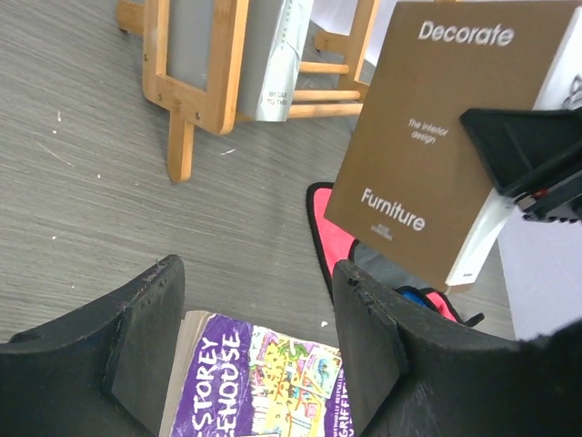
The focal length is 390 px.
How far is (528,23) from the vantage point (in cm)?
27.4

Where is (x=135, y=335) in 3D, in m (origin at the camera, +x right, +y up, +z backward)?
(-0.036, -0.027, -0.089)

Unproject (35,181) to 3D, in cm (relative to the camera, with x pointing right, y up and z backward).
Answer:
(-22.4, 3.2, -32.6)

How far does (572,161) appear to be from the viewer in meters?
0.250

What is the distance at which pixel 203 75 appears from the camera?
0.356 m

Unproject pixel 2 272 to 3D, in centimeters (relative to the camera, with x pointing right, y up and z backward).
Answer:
(-22.8, -4.3, -29.1)

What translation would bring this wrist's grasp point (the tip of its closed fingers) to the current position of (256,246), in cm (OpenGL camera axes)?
(-2.8, -1.4, -31.2)

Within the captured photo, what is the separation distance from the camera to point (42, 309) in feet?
0.988

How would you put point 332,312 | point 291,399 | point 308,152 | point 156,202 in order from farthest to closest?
point 308,152
point 332,312
point 156,202
point 291,399

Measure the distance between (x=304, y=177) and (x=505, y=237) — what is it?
57.5 cm

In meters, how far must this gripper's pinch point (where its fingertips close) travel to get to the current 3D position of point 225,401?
0.206

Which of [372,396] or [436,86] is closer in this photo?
[372,396]

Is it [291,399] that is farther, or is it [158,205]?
[158,205]

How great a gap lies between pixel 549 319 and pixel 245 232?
662mm

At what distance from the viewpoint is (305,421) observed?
1.142 feet

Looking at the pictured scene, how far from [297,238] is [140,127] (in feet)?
0.756

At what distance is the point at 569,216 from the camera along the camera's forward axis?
0.894ft

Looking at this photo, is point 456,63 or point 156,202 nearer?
point 456,63

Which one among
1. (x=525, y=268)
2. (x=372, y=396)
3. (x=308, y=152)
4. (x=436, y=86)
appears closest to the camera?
(x=372, y=396)

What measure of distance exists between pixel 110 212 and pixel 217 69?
16.7 centimetres

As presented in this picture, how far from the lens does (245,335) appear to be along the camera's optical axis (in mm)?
329

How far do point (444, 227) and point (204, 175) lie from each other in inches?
10.18

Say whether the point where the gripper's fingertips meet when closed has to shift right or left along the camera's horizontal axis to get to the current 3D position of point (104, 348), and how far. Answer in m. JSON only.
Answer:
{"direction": "left", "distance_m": 0.022}

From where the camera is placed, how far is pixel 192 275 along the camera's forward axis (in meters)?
0.397

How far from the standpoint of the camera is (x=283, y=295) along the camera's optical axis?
1.519 ft

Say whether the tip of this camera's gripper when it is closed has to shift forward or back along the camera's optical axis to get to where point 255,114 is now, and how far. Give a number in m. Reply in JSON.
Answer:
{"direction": "forward", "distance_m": 0.174}

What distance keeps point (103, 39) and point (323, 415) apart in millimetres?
445
